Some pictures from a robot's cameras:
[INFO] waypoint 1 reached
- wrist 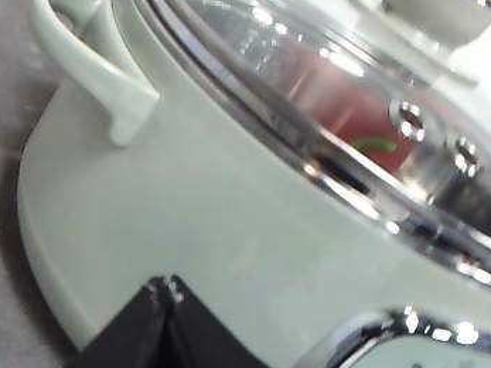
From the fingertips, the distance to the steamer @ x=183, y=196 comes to 8.1 cm.
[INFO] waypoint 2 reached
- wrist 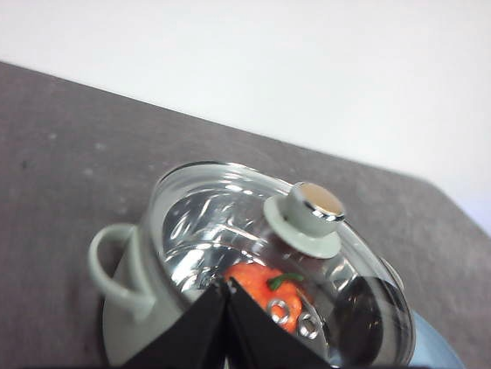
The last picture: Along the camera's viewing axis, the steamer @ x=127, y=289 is 26.0 cm out.
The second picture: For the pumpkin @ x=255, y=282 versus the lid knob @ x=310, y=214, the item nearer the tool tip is the lid knob.
